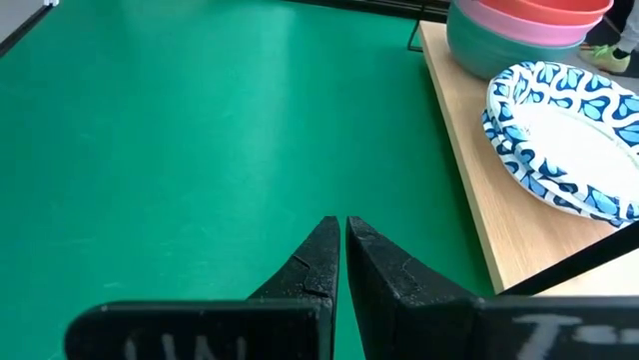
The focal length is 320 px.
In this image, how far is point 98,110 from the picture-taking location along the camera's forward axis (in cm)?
35.1

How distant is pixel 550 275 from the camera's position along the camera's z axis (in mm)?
196

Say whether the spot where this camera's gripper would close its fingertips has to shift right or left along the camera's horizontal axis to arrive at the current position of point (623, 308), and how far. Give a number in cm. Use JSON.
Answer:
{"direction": "right", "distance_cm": 2.4}

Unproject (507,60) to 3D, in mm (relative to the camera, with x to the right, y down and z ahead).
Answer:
(203, -130, 345)

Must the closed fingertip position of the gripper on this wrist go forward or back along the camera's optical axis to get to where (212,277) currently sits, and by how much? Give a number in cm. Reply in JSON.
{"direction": "forward", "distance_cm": 15.0}

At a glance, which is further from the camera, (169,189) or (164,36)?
(164,36)

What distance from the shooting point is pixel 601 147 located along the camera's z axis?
30.4cm

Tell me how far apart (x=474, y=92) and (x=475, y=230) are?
0.170 m

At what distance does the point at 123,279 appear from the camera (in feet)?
0.820

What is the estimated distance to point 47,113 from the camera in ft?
1.114

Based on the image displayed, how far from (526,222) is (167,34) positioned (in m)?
0.488

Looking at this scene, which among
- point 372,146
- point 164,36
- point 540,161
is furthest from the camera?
point 164,36

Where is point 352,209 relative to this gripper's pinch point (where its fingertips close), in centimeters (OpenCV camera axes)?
(2.3, 0.8, 20.4)

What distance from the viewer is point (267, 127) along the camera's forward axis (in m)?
0.364

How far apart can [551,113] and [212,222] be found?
0.350 m

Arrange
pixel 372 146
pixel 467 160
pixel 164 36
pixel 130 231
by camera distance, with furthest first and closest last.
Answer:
pixel 164 36 → pixel 372 146 → pixel 467 160 → pixel 130 231

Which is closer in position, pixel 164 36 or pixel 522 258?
pixel 522 258

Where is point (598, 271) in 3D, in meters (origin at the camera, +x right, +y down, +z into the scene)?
(0.218, 0.070, 0.251)

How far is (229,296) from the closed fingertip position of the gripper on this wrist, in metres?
0.177

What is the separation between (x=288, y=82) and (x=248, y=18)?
0.163m

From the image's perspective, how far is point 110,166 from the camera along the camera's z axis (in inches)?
12.21

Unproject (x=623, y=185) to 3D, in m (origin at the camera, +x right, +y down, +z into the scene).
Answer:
(0.255, 0.003, 0.269)

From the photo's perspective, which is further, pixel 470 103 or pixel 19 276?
pixel 470 103

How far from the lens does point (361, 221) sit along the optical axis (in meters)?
0.102

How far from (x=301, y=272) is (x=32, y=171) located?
34.7 cm

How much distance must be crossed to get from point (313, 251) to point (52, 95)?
418 millimetres

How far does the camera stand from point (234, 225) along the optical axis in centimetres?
28.8
